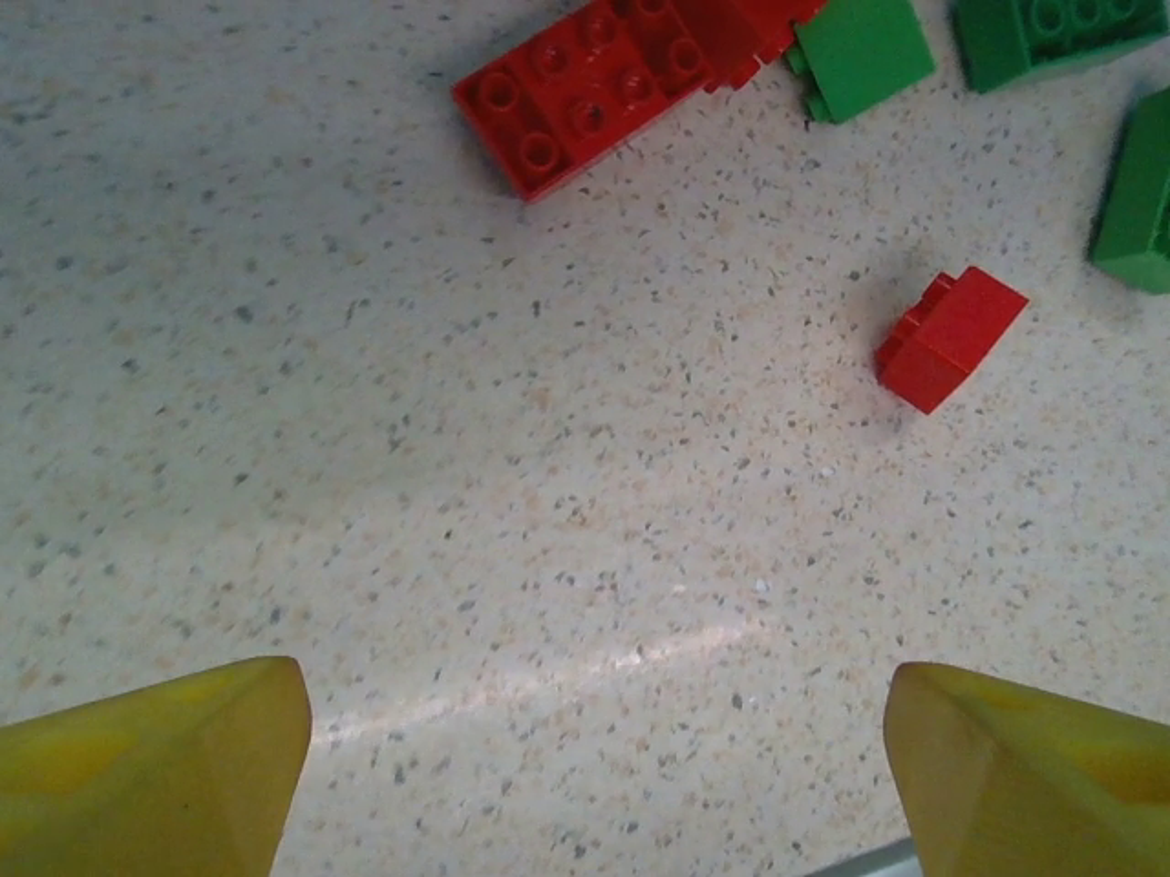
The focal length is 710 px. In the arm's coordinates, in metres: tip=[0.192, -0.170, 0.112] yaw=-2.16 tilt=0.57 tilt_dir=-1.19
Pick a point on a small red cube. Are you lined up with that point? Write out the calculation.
Small red cube: at (951, 337)
Spot straight below the gripper: (466, 561)
Error right in the picture: about 0.129 m
Error up in the picture: about 0.061 m
Picture right, in the arm's axes = (cos(yaw), sin(yaw)) = (cos(-2.16), sin(-2.16)) = (-0.556, -0.831)
Picture up, in the arm's axes = (-sin(yaw), cos(yaw)) = (0.831, -0.556)
Move = error right * picture right + error up * picture up = 0.129 * (-0.556, -0.831) + 0.061 * (0.831, -0.556) = (-0.021, -0.141) m
New position = tip + move = (0.192, -0.170) + (-0.021, -0.141) = (0.171, -0.311) m
Length of the move = sqrt((-0.021)^2 + (-0.141)^2) = 0.143 m
Lined up (within 0.02 m)? 0.143 >= 0.02, so no
